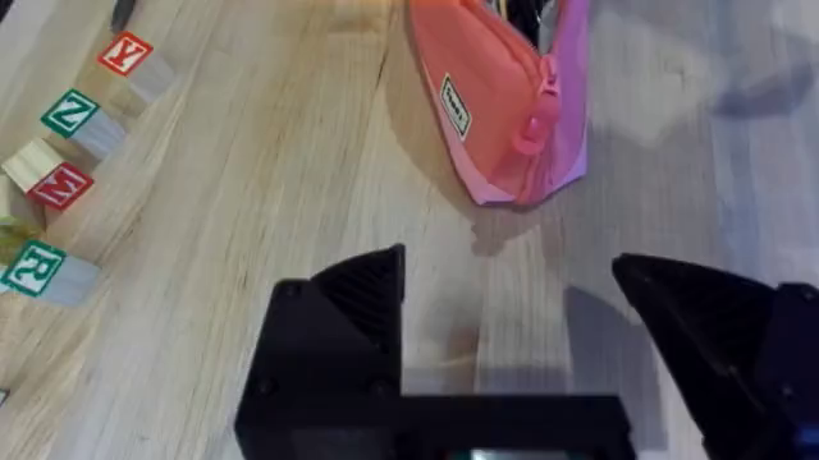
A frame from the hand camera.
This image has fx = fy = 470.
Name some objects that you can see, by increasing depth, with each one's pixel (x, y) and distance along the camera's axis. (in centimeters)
pink pencil case: [512, 118], 24.3 cm
wooden letter block: [41, 270], 26.6 cm
wooden letter block: [42, 175], 29.0 cm
wooden letter block: [77, 118], 30.3 cm
wooden letter block: [128, 55], 31.9 cm

